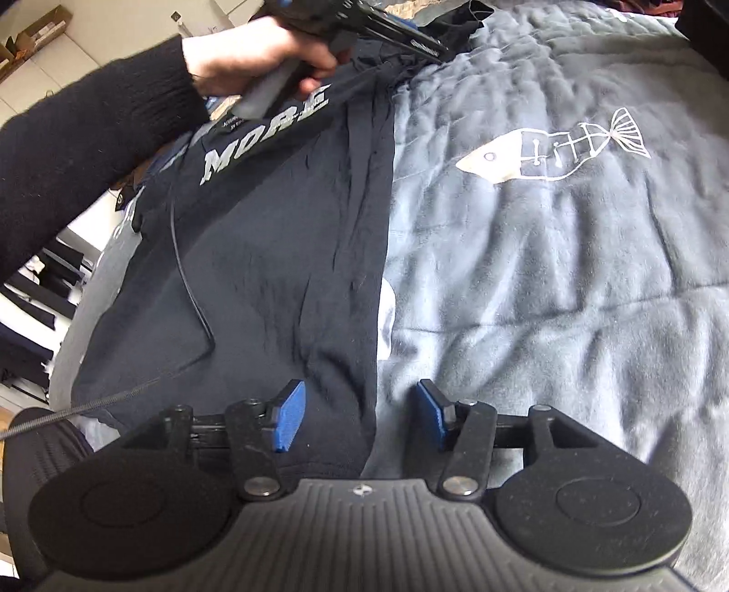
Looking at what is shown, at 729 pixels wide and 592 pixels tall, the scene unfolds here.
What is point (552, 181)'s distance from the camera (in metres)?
0.167

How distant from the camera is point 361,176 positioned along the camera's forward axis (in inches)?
9.94

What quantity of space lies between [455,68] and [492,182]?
0.200 metres

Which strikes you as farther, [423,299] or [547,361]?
[423,299]

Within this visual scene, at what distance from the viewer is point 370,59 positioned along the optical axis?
1.262ft

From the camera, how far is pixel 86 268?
175.8cm

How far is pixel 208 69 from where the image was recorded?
19.7cm

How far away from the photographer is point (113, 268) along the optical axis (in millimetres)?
603

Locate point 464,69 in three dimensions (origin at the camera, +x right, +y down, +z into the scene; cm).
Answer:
(10.8, -24.7, 27.8)

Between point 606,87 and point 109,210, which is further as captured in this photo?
point 109,210

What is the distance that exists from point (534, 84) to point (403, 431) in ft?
0.923

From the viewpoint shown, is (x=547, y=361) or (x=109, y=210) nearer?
(x=547, y=361)

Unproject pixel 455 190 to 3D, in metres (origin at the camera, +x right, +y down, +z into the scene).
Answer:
(0.062, -0.076, 0.205)

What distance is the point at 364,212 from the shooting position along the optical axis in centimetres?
23.1

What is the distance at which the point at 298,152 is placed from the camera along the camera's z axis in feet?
1.085

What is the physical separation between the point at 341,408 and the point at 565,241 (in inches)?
5.43

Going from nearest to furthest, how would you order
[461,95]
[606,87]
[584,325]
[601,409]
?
[601,409] → [584,325] → [606,87] → [461,95]

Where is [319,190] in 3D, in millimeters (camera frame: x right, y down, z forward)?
(-34, -98, 272)

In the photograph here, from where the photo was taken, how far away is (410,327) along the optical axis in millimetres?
178

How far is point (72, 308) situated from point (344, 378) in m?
2.416

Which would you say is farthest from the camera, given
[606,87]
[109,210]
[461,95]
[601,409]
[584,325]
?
[109,210]

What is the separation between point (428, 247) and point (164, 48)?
0.242 m

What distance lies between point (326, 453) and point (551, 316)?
11.8cm
